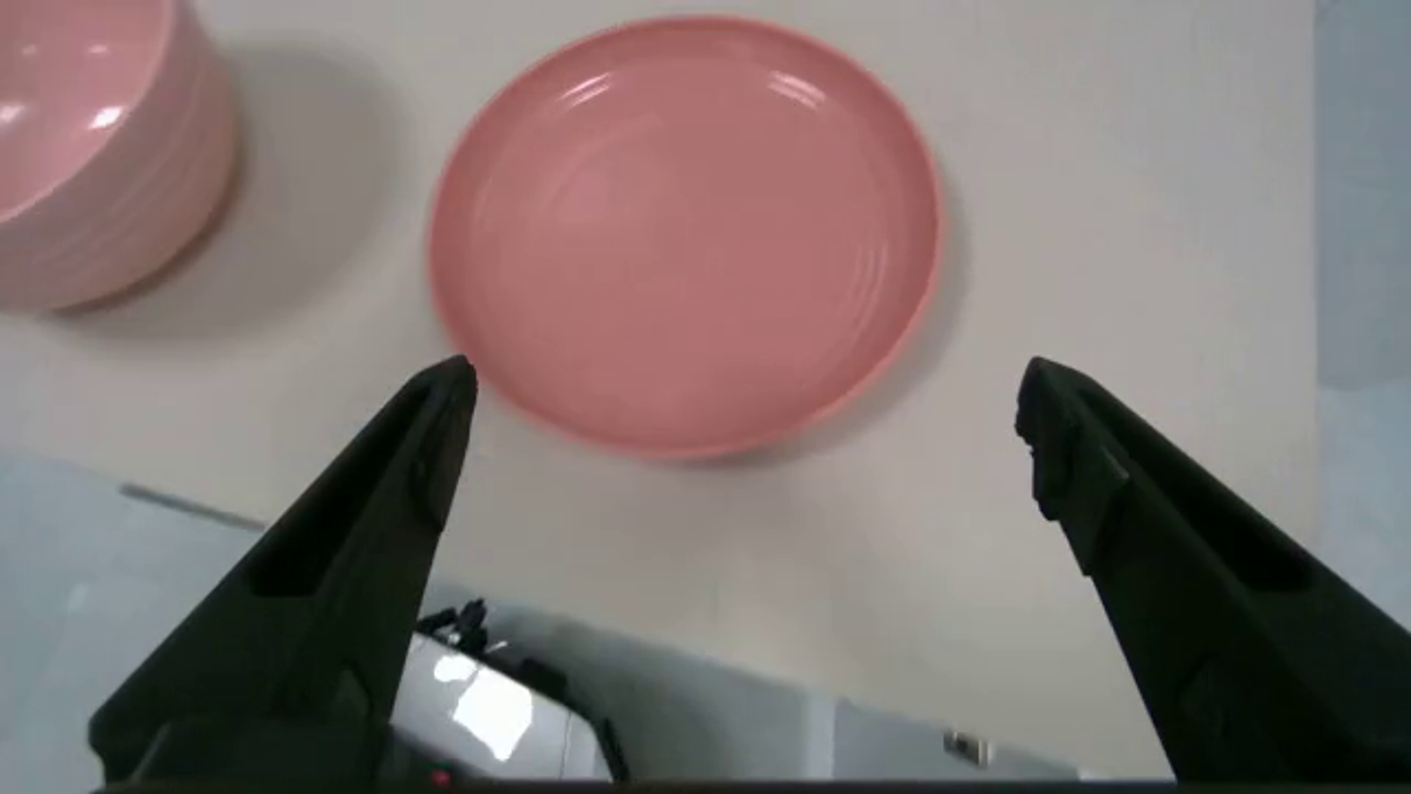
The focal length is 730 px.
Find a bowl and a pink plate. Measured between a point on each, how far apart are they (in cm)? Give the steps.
Bowl: pixel (144, 168), depth ≈ 20.8 cm
Pink plate: pixel (688, 212), depth ≈ 25.9 cm
Difference across the image ≈ 15.7 cm
Depth difference = 25.9 − 20.8 = 5.1 cm
Total distance = √(difference across the image² + depth difference²) = √(15.7² + 5.1²) = 16.5 cm
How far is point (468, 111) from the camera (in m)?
0.285
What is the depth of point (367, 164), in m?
0.281
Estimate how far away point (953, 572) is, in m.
0.207
